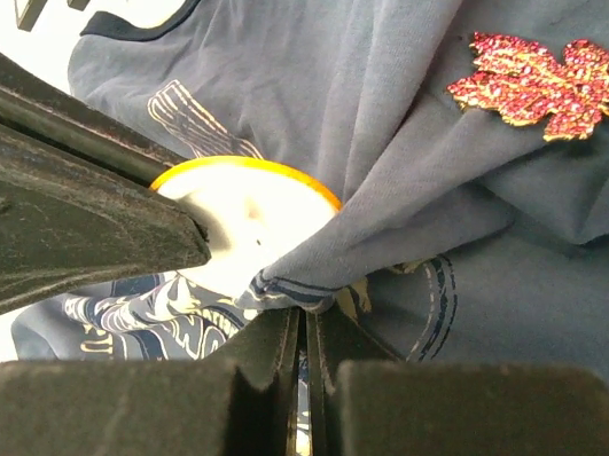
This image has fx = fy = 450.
Q: Work out which of the surface at 444,388 and the surface at 333,52 is closer to the camera. Reply in plain English.
A: For the surface at 444,388 versus the surface at 333,52, closer to the camera is the surface at 444,388.
Q: How far from the camera would you say the surface at 532,130 is? [cm] Reply in plain English.
A: The surface at 532,130 sits 10.3 cm from the camera.
Q: Which of the two, the surface at 17,261 or the surface at 216,132, is further from the camera? Reply in plain English.
A: Of the surface at 17,261 and the surface at 216,132, the one sitting further away is the surface at 216,132.
